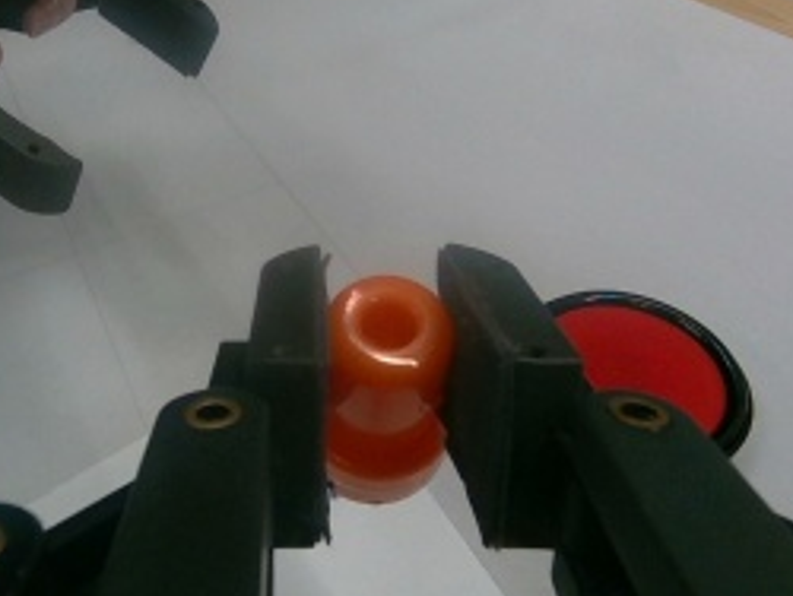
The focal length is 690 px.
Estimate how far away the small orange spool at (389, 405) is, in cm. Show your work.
True size ~ 3.2 cm
Edge pixels: (386, 502), (393, 277)
Size in the image = sqrt((393 - 386)**2 + (502 - 277)**2) = 225 px
Distance from the camera = focal length * true size / size in the image = 690 * 3.2 / 225 = 9.8 cm
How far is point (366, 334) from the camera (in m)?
0.094
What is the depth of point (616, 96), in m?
0.345
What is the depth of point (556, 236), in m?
0.272
